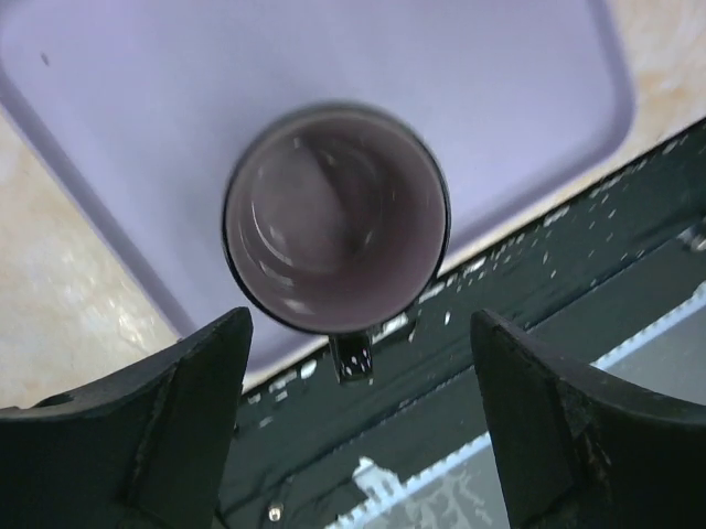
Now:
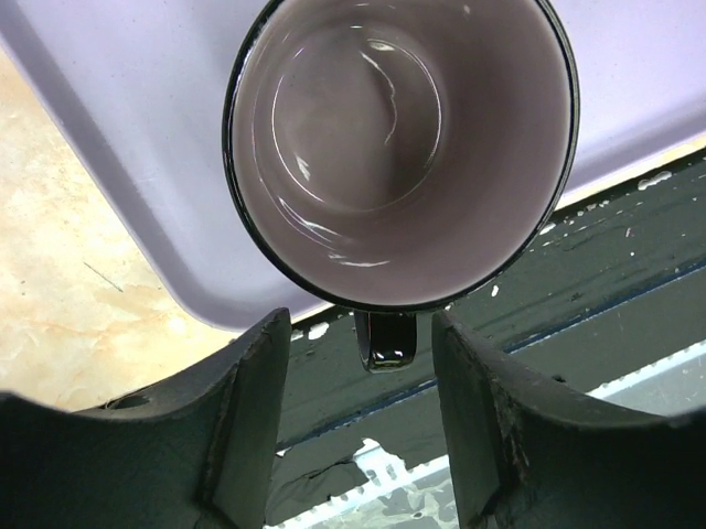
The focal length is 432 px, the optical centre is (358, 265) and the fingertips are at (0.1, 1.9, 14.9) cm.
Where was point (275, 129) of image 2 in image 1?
[255, 216]
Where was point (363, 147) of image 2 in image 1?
[325, 221]
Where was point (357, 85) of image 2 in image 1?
[316, 178]
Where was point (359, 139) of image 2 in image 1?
[321, 216]
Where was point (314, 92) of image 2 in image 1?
[285, 187]
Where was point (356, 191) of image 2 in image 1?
[323, 255]
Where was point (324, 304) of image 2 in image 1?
[309, 344]
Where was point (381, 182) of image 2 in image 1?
[340, 246]
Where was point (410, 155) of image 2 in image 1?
[361, 225]
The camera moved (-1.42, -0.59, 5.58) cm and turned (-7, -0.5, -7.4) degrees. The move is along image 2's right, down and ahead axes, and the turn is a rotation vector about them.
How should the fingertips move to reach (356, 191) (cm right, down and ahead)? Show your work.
In image 1: (323, 255)
Lens distortion: small
Without the rotation = (323, 255) rotated by (7, 0.5, 7.4) degrees = (331, 198)
Parallax in x = 331 - 356 = -25 px
Pixels from centre = 331 - 358 = -27 px
Depth = (focal length · move right - pixels from centre · move ahead) / parallax = (432 · (-1.42) - (-27) · 5.58) / (-25) = (-613.44 - (-150.66)) / (-25) = -462.78 / (-25) = 18.5 cm
Right of the camera = (x - centre x) · depth / focal length = (356 - 358) · 18.5 / 432 = -0.1 cm
Down from the camera = (y - centre y) · depth / focal length = (191 - 265) · 18.5 / 432 = -3.2 cm
From the fingertips = (right, down, depth) - fingertips = (-0.1, -3.2, 18.5) - (0.1, 1.9, 14.9) = (-0.2, -5.1, 3.6) cm
If I closed now, would that point be between the fingertips? no
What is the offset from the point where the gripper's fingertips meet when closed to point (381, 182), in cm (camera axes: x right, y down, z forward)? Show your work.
In image 1: (340, 246)
Lens distortion: small
Without the rotation = (340, 246) rotated by (7, 0.5, 7.4) degrees = (350, 191)
Parallax in x = 350 - 381 = -31 px
Pixels from centre = 350 - 358 = -8 px
Depth = (focal length · move right - pixels from centre · move ahead) / parallax = (432 · (-1.42) - (-8) · 5.58) / (-31) = (-613.44 - (-44.64)) / (-31) = -568.8 / (-31) = 18.3 cm
Right of the camera = (x - centre x) · depth / focal length = (381 - 358) · 18.3 / 432 = 1.0 cm
Down from the camera = (y - centre y) · depth / focal length = (182 - 265) · 18.3 / 432 = -3.5 cm
From the fingertips = (right, down, depth) - fingertips = (1.0, -3.5, 18.3) - (0.1, 1.9, 14.9) = (0.9, -5.4, 3.4) cm
If I closed now, would that point be between the fingertips? no
